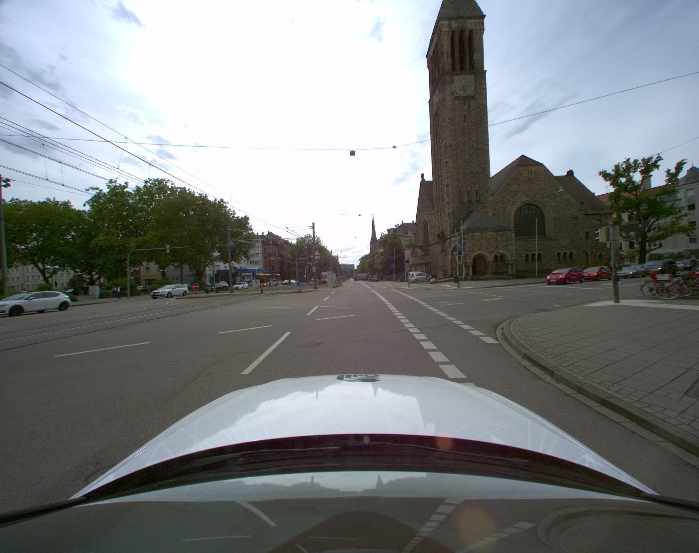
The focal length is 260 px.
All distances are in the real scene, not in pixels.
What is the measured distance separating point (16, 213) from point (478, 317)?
72.7 m

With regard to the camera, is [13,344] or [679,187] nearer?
[13,344]

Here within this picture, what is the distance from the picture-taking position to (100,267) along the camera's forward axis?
49428 mm

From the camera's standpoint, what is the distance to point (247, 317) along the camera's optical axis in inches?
388

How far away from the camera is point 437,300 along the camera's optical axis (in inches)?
555

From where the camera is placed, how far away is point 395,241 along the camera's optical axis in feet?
216

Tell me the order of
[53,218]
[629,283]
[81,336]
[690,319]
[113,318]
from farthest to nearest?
[53,218] → [629,283] → [113,318] → [81,336] → [690,319]

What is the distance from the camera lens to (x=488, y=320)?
7921 mm

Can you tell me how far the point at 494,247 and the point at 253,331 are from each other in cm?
3632

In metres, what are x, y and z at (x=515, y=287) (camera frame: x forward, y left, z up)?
(22.02, -13.58, -1.08)

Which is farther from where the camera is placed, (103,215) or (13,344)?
(103,215)

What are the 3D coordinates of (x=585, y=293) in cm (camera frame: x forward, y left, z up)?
(1475, -1302, -102)

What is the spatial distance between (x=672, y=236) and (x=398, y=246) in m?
63.9

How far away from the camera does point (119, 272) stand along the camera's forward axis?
60808 mm

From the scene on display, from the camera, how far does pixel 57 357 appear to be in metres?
5.31

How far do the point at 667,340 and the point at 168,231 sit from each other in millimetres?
56255

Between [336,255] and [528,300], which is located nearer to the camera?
[528,300]

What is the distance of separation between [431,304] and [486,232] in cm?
2809

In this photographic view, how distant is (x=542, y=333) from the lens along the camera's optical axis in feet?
18.7

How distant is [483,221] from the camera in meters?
37.0

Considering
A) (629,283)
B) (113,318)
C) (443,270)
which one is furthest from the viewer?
(443,270)

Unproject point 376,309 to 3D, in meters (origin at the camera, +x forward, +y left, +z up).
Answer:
(11.04, -0.92, -1.44)

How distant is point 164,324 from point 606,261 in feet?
198
